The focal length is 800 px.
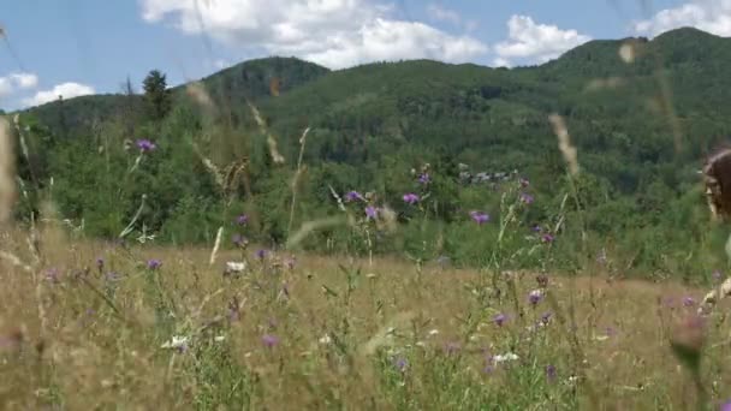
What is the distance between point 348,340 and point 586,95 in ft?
2.40

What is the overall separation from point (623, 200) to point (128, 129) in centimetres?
3861

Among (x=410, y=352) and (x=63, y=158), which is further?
(x=63, y=158)

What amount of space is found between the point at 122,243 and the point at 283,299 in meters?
1.04

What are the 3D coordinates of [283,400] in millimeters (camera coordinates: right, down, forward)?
(-143, 340, 1396)

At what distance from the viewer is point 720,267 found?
3.71 m

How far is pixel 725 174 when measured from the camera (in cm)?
167

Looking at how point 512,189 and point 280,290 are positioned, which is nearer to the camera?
point 280,290

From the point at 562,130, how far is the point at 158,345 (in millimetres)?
978

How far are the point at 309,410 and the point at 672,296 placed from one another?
2.66 metres

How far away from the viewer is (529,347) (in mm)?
2277

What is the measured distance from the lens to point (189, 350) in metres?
1.52

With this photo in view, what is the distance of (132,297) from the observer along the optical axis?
9.18 feet

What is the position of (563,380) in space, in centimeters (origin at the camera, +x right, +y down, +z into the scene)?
(50, 45, 204)

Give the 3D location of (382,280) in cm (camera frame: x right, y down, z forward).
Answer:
(10, 41, 439)

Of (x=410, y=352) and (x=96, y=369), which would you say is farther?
(x=410, y=352)

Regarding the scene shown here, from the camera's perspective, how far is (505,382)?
219 cm

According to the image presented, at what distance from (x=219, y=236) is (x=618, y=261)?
193 centimetres

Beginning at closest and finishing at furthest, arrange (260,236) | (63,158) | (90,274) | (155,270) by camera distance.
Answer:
(260,236)
(155,270)
(90,274)
(63,158)

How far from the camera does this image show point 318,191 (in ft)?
110

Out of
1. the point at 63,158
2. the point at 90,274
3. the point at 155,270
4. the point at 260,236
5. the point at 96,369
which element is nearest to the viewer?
the point at 96,369

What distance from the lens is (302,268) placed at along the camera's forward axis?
3340mm

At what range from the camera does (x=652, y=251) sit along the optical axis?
25812 mm
